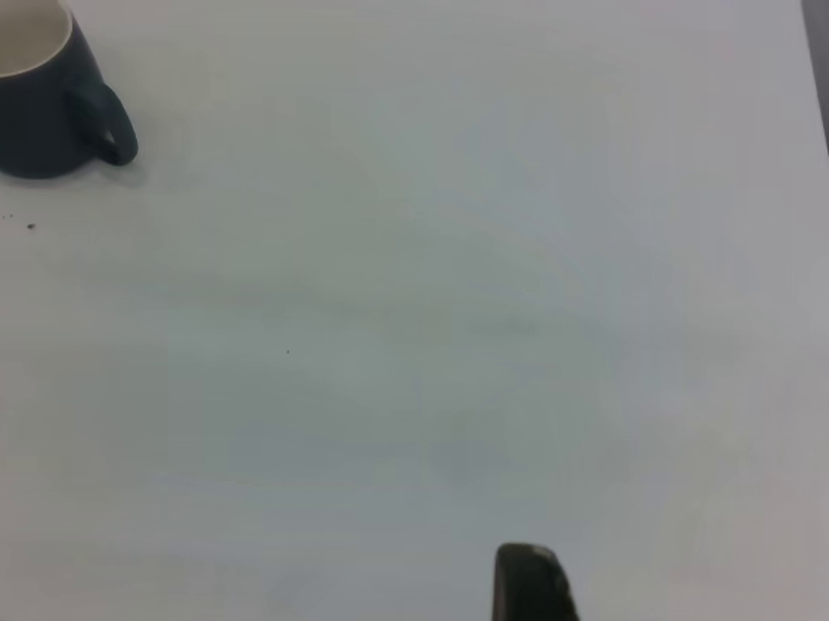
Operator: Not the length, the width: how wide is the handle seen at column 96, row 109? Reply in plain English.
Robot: The estimated width of the handle seen at column 96, row 109 is 0.030 meters.
